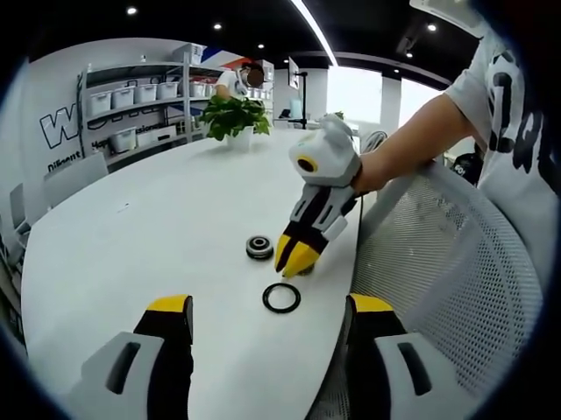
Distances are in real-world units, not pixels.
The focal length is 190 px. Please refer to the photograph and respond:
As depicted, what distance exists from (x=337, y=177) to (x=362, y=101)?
583.4 centimetres

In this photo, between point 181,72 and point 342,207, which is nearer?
point 342,207

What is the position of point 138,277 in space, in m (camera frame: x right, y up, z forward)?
(-0.222, -0.103, 0.222)

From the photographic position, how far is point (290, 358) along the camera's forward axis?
153 millimetres

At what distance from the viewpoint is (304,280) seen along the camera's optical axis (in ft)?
0.81

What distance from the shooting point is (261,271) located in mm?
261

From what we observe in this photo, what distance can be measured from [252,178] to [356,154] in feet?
1.32

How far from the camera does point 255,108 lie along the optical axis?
0.82 m

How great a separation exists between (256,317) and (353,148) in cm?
23.5

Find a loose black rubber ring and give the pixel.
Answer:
(280, 297)

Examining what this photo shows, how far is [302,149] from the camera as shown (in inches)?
8.01

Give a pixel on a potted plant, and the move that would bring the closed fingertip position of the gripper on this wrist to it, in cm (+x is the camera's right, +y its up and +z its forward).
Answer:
[232,114], offset (-21.3, 52.6, 65.5)

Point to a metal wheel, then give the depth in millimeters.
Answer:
(260, 248), 276 millimeters

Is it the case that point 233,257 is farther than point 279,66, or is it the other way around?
point 279,66

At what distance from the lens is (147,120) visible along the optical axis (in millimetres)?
2038

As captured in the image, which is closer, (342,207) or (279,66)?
(342,207)

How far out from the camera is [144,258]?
0.26 metres

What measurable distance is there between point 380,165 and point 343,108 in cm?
571.3

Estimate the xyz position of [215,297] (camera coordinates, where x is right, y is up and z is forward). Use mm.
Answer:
(-81, -111, 217)

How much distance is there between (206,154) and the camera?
34.12 inches
